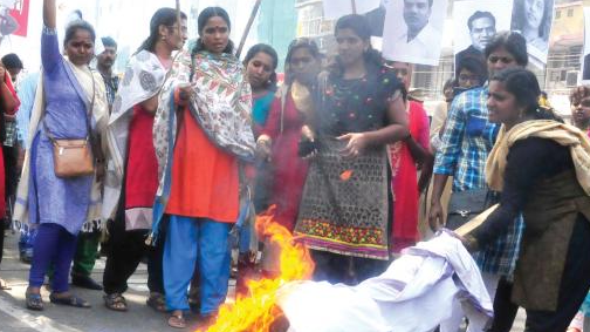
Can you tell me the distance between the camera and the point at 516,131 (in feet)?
13.4

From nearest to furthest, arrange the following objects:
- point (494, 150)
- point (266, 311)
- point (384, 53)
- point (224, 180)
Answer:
point (266, 311) < point (494, 150) < point (224, 180) < point (384, 53)

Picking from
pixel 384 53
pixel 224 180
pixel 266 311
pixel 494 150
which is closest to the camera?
pixel 266 311

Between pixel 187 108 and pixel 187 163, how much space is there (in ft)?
1.16

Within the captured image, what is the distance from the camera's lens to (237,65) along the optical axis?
5.54m

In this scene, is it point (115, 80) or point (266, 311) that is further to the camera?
point (115, 80)

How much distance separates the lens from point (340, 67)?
16.0 feet

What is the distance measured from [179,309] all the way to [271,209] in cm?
85

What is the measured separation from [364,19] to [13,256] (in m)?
4.51

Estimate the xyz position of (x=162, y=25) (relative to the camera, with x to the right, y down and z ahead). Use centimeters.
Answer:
(-90, -95, 578)

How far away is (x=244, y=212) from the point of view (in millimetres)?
5626

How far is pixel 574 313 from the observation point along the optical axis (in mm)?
4141

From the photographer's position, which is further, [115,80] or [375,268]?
[115,80]

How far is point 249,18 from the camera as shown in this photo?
607 cm

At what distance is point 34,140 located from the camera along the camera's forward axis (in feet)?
18.5

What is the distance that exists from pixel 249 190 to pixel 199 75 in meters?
0.84

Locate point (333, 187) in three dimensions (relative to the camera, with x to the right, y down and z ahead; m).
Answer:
(0.22, 0.12, 4.85)

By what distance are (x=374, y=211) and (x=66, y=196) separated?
2.12 meters

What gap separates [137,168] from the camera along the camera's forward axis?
18.9 ft

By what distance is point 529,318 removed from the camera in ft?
13.5

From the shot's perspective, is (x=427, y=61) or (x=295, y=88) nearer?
(x=295, y=88)

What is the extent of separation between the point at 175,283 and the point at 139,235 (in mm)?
650

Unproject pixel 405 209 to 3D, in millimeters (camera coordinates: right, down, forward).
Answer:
(778, 304, 5960)
